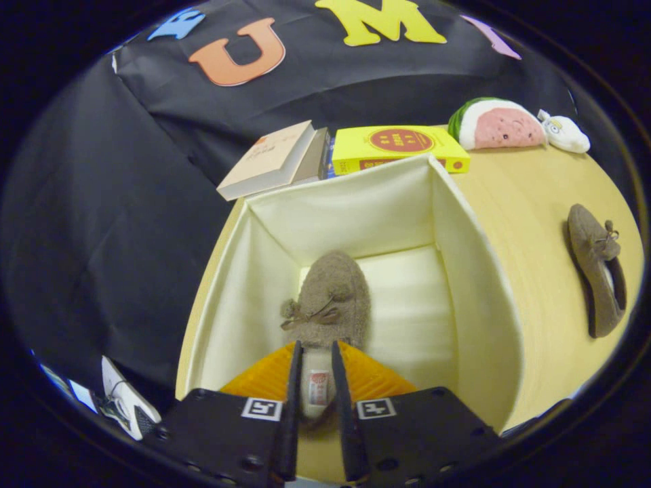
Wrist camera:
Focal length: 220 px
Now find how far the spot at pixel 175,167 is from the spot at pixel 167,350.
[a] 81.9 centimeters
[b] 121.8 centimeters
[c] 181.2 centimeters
a

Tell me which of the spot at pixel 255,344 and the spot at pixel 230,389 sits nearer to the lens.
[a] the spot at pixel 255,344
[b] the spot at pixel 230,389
b

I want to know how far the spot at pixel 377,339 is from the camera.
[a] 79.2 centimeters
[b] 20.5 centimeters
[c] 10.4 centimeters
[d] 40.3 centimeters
b

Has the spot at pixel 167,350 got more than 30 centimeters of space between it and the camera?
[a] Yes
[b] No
a

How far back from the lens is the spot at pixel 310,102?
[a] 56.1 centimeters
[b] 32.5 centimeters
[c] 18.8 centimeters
a

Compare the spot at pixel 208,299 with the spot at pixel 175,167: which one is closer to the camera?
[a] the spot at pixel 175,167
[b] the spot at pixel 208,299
b

